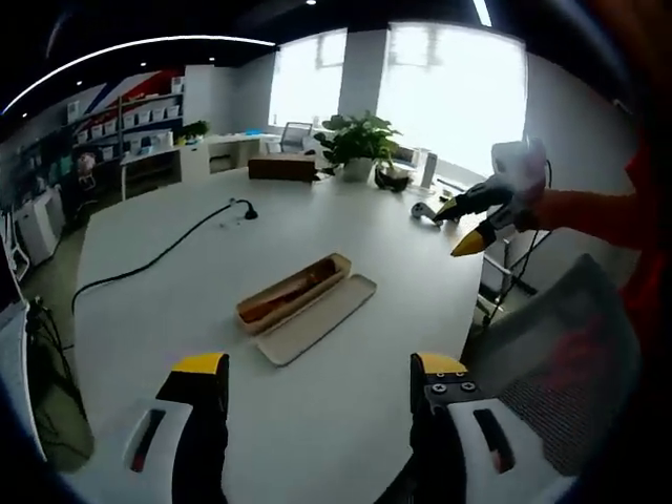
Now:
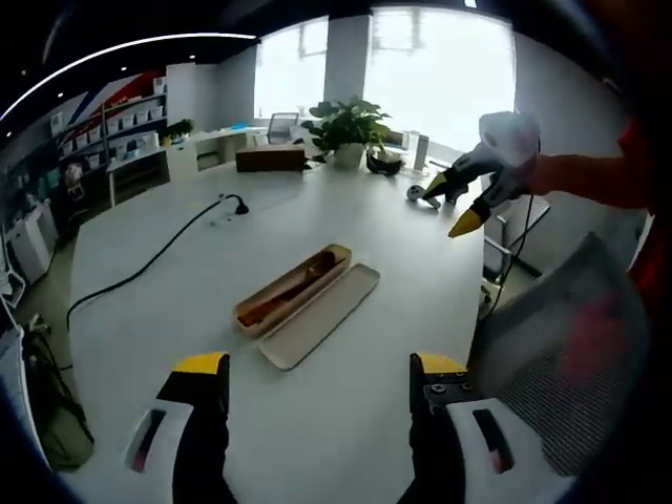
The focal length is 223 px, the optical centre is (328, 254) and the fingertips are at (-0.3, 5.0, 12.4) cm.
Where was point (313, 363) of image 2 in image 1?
[308, 361]
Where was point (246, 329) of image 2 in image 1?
[246, 325]
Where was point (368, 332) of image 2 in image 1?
[363, 336]
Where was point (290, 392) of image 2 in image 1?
[286, 386]
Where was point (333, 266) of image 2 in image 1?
[333, 273]
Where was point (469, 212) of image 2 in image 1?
[474, 233]
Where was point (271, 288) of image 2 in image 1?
[273, 289]
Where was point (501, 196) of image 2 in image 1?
[507, 219]
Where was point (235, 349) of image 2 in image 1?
[234, 344]
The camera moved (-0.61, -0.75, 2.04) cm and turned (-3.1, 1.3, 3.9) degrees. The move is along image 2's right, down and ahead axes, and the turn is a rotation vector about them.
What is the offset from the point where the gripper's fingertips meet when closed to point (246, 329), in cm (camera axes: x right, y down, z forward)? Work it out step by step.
Match in image 1: (246, 325)
Lens distortion: small
Corrected for the turn = (246, 325) rotated by (3.1, -1.3, -3.9) degrees = (246, 318)
Shift in y = 318 − 329 = -11 px
Pixels from centre = 318 − 254 = 64 px
Depth = (focal length × move down − pixels from centre × move ahead) / shift = (223 × (-0.75) − 64 × 2.04) / (-11) = (-167.25 − 130.56) / (-11) = -297.81 / (-11) = 27.1 cm
Right of the camera ≈ -11.0 cm
Down from the camera ≈ 10.0 cm
From the fingertips = (right, down, depth) − fingertips = (-11.0, 10.0, 27.1) − (-0.3, 5.0, 12.4) = (-10.7, 5.0, 14.7) cm
Would the fingertips close on that exact spot? no
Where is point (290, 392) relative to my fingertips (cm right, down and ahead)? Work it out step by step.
Match in image 1: (286, 386)
Lens distortion: large, but it has little effect on this depth
Corrected for the turn = (286, 386) rotated by (3.1, -1.3, -3.9) degrees = (291, 373)
Shift in y = 373 − 392 = -19 px
Pixels from centre = 373 − 254 = 119 px
Depth = (focal length × move down − pixels from centre × move ahead) / shift = (223 × (-0.75) − 119 × 2.04) / (-19) = (-167.25 − 242.76) / (-19) = -410.01 / (-19) = 21.6 cm
Right of the camera ≈ -4.3 cm
Down from the camera ≈ 15.7 cm
From the fingertips = (right, down, depth) − fingertips = (-4.3, 15.7, 21.6) − (-0.3, 5.0, 12.4) = (-4.0, 10.7, 9.2) cm
Would the fingertips close on that exact spot? no
